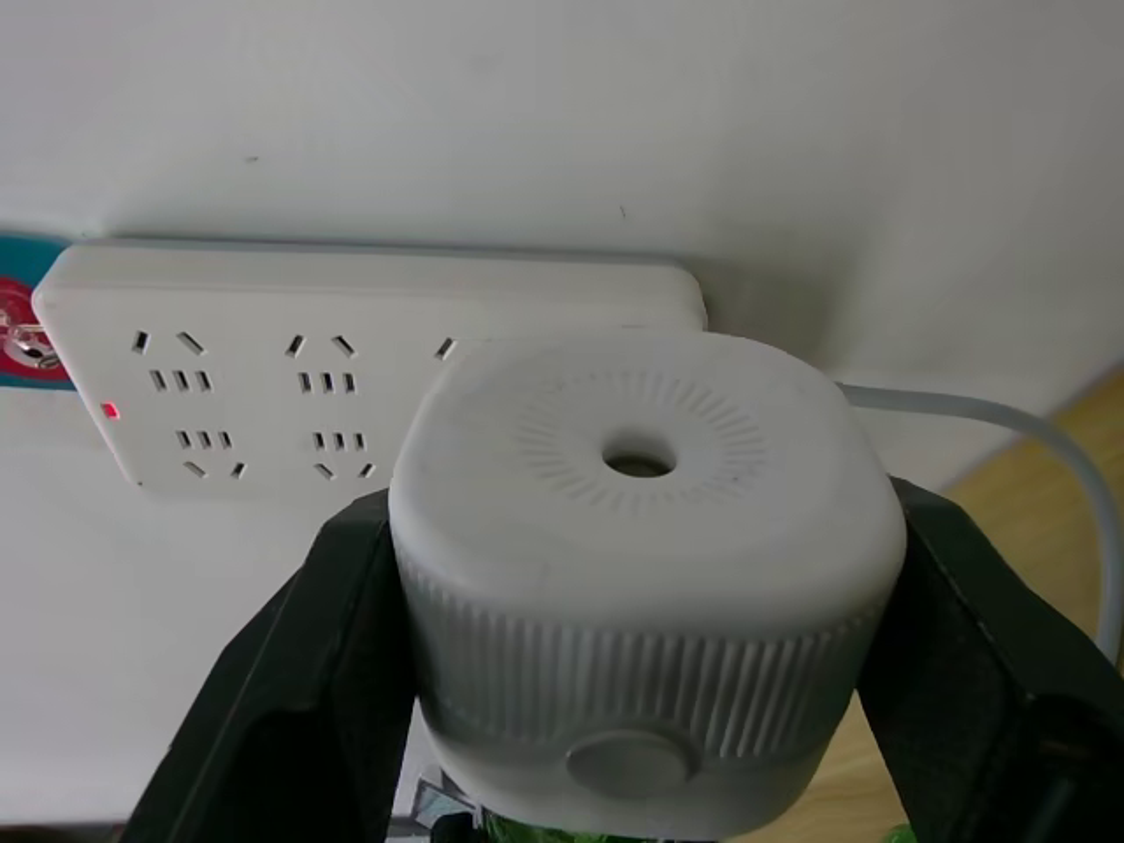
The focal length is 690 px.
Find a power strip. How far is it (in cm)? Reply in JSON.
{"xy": [236, 369], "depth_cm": 18.6}
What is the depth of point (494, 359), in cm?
9.3
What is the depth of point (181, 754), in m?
0.058
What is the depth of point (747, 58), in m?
0.154
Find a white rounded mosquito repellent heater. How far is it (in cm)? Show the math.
Position in the image: (650, 527)
Endpoints: (403, 575), (889, 593)
Size in the image = √((889 - 403)² + (593 - 575)²) = 486 px
Real size ≈ 4.9 cm
Distance from the camera = focal length · real size / size in the image = 690 · 4.9 / 486 = 7.0 cm
